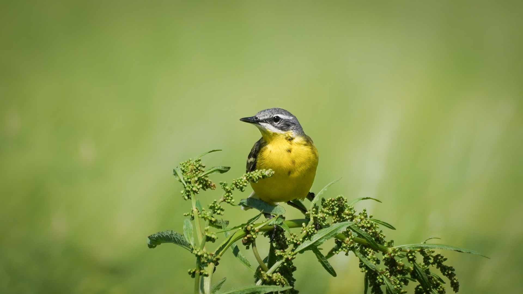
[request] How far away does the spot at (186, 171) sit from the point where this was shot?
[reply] 0.302 m.
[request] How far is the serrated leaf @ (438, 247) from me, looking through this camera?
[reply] 0.292 m.
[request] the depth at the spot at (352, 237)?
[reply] 0.290 m.
